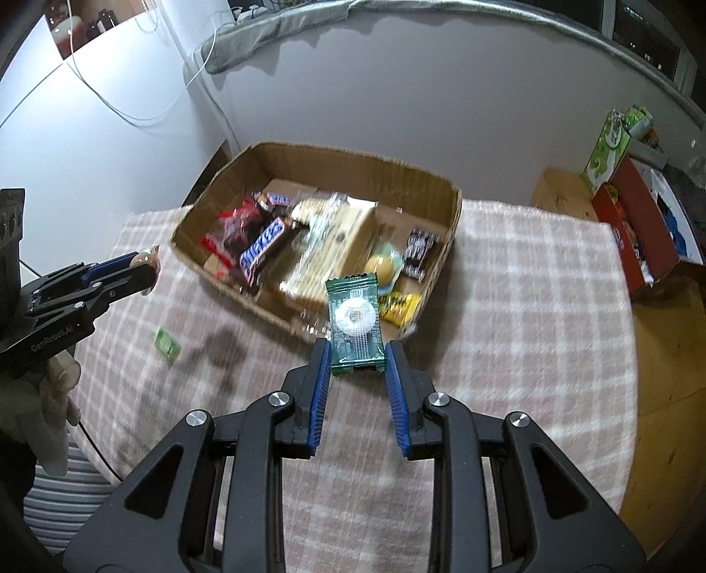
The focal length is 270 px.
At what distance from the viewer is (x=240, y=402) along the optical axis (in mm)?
218

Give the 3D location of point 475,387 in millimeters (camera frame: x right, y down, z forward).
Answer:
(99, 89, 194)

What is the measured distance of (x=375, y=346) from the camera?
0.12 metres

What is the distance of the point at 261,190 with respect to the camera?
0.34m

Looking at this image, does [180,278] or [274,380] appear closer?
[274,380]

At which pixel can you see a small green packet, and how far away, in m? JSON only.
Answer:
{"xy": [168, 343], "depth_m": 0.255}

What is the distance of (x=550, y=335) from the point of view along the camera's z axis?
0.20 meters

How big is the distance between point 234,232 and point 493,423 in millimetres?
237

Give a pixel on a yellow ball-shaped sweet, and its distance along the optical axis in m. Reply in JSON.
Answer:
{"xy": [383, 265], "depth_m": 0.228}

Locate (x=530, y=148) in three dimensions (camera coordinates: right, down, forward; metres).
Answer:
(0.481, -0.357, 0.567)

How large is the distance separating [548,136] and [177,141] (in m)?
0.97

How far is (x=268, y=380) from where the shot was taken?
22.5cm

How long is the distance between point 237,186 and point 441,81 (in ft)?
1.68

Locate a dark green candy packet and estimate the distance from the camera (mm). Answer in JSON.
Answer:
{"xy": [356, 324], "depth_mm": 124}

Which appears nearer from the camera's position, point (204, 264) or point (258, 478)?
point (258, 478)

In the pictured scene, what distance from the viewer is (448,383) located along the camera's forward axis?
0.655ft

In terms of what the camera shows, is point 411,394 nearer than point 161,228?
Yes

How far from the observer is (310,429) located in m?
0.07

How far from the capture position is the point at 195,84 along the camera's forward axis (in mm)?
506

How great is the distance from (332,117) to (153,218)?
50.1 centimetres
